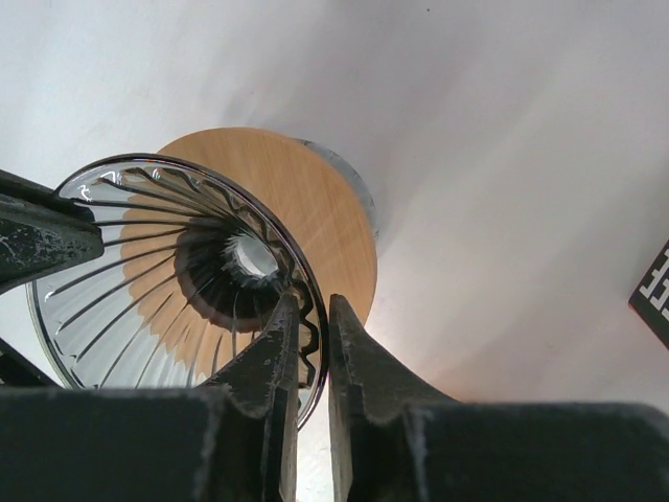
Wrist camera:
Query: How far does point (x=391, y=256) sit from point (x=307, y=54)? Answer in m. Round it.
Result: 0.13
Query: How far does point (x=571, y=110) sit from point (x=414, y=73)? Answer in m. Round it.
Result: 0.09
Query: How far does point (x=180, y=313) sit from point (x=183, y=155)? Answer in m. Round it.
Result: 0.07
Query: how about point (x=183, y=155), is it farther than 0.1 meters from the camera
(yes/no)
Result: yes
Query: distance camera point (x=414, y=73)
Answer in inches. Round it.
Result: 10
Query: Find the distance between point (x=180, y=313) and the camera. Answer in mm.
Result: 201
